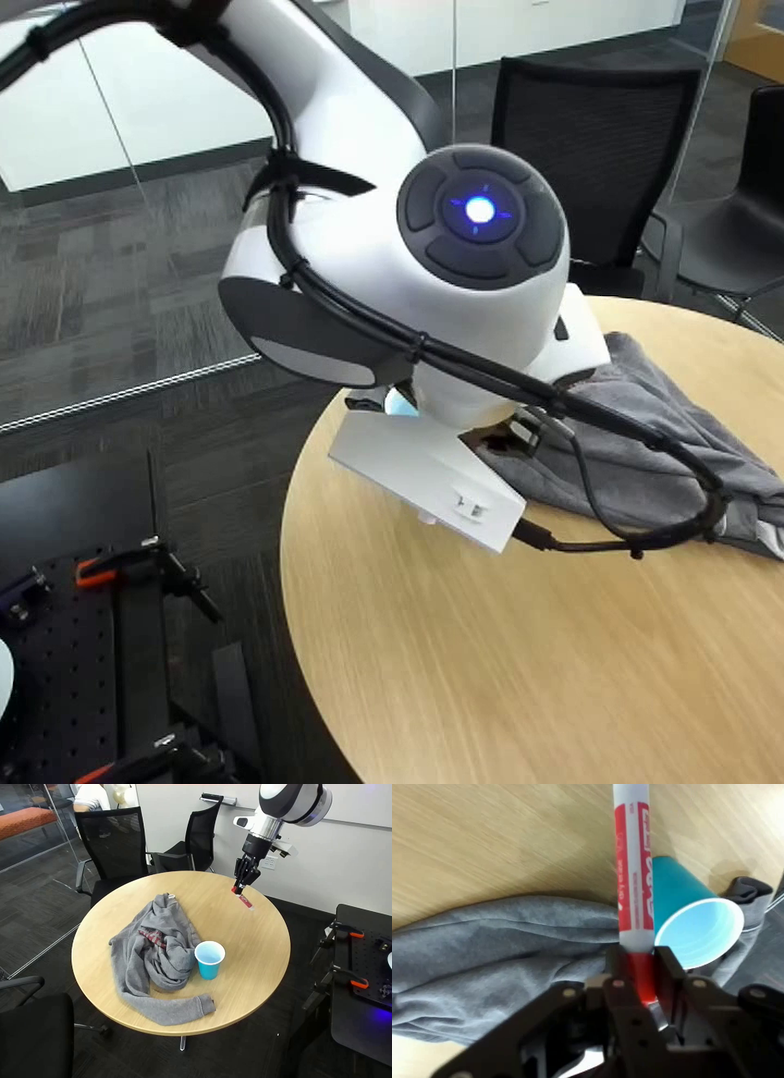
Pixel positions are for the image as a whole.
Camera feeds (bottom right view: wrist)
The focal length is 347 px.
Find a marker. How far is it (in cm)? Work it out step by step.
Location: (634, 868)
Edges: (617, 888), (652, 886)
Size in pixels = sqrt((652 - 617)^2 + (888 - 886)^2) = 35 px
Real size: about 1.7 cm
Distance = focal length * real size / size in pixels = 347 * 1.7 / 35 = 16.9 cm
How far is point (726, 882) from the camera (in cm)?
46.5
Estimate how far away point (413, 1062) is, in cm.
60.5
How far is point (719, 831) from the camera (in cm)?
41.2
